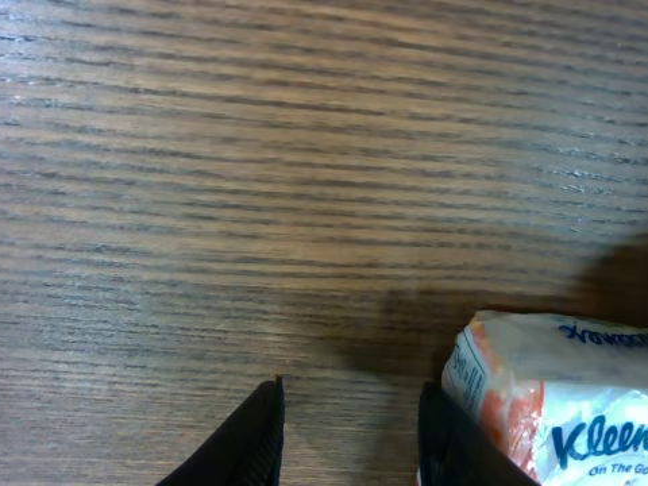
Is it more than 200 mm from the camera to the spot at [99, 255]? No.
Estimate the real-world distance between the spot at [462, 338] and the spot at [127, 293]. In mm, please. 69 mm.
Work out how far the spot at [462, 338] is from the camera's viewpoint. In mm, please. 91 mm.
